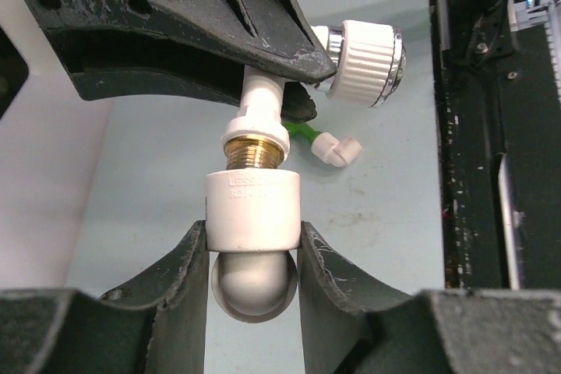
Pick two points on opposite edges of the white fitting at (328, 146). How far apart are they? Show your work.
True size ≈ 6.6 cm
Opposite edges: (313, 141), (357, 156)
Size in the image = √((357 - 313)² + (156 - 141)²) = 46 px
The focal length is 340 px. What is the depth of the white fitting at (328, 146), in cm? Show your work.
Distance from the camera = focal length × true size / size in the image = 340 × 6.6 / 46 = 48.8 cm
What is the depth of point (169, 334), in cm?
6.4
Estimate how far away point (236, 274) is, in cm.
11.8
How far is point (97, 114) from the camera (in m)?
0.800
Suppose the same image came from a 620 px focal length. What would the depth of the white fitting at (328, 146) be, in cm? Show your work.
Distance from the camera = focal length × true size / size in the image = 620 × 6.6 / 46 = 89.0 cm
